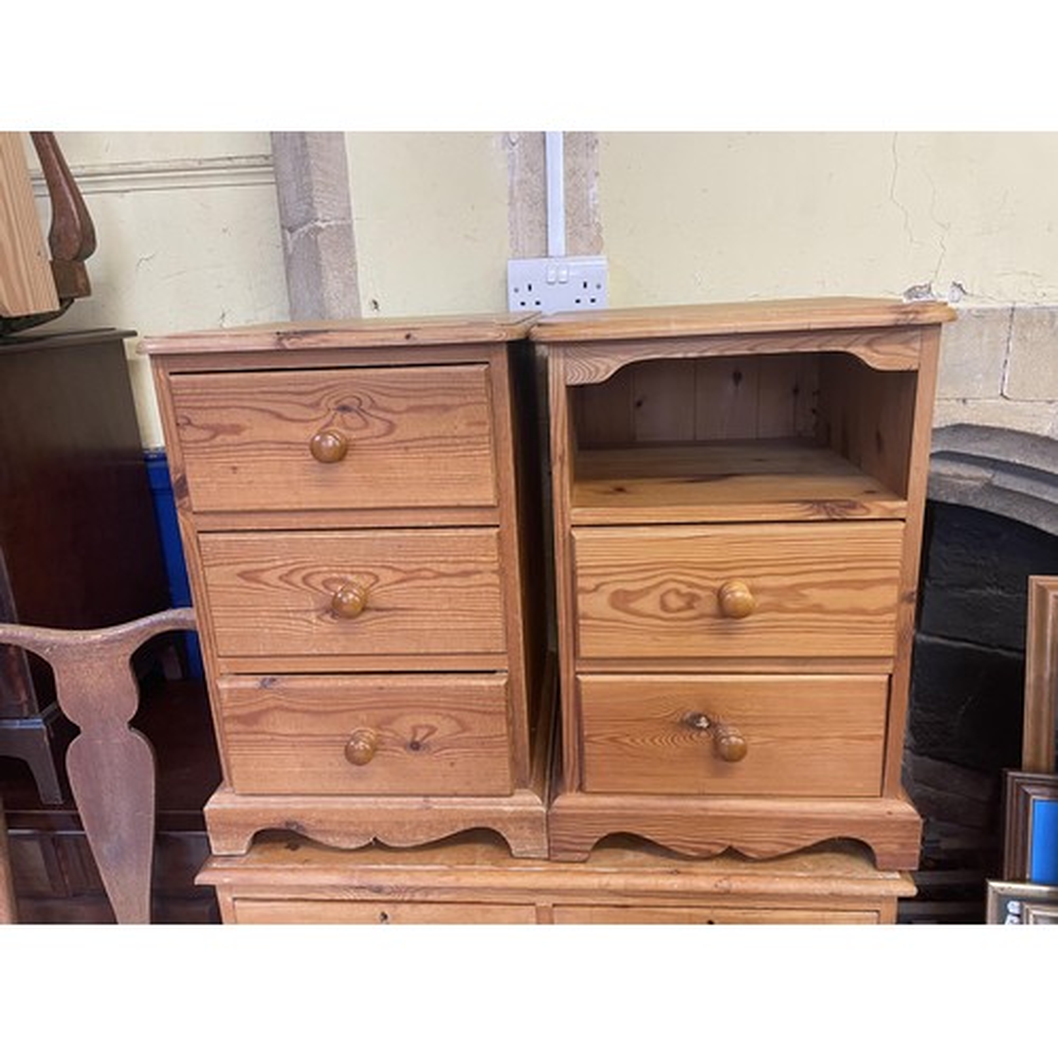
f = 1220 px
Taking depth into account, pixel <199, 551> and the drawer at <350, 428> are 0.2 metres apart.
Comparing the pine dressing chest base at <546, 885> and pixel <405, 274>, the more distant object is pixel <405, 274>.
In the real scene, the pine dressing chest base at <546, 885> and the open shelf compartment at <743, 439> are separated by 0.7 metres, point to point.
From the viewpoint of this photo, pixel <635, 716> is 1.4 metres away.
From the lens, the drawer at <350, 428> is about 1.3 metres away.
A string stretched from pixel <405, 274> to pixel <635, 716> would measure 0.7 metres.
